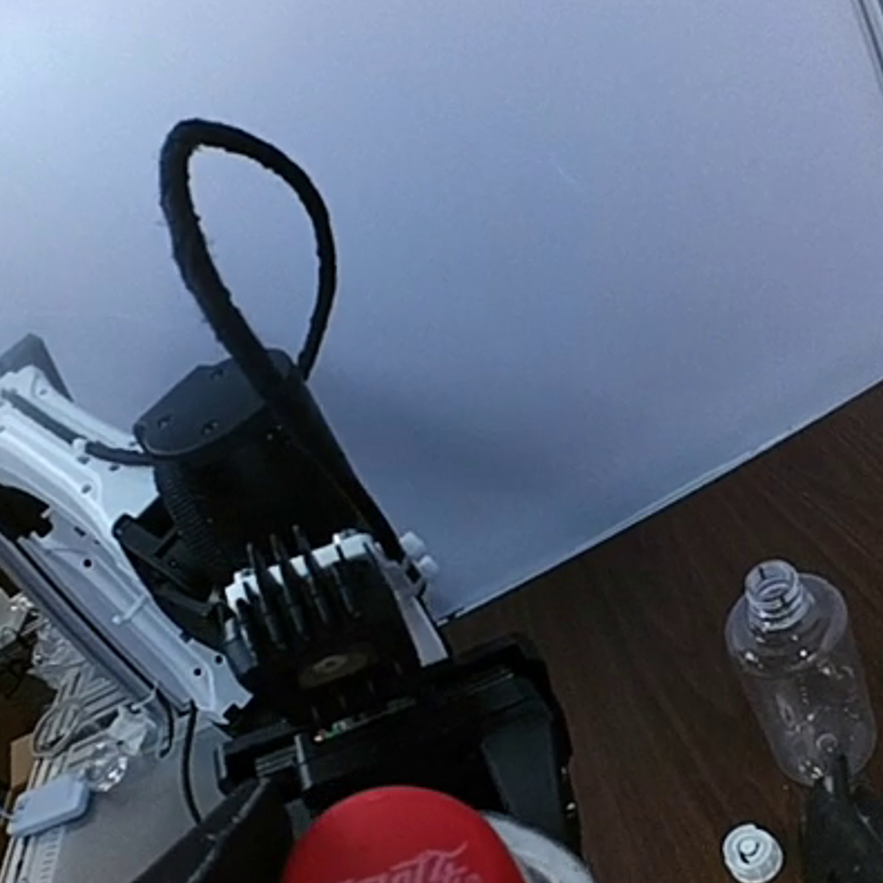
gripper to the white cap at 750,850 move?? left right up down fwd back
Answer:
Right by 4.9 inches / down by 11.7 inches / forward by 7.4 inches
Estimate the straight-line distance from the gripper tips to the red cap at 402,877.
Answer:
0.9 inches
